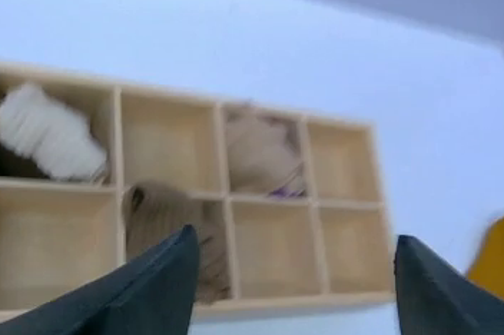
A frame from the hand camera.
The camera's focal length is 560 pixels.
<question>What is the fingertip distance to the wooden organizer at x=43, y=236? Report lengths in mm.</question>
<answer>284</answer>
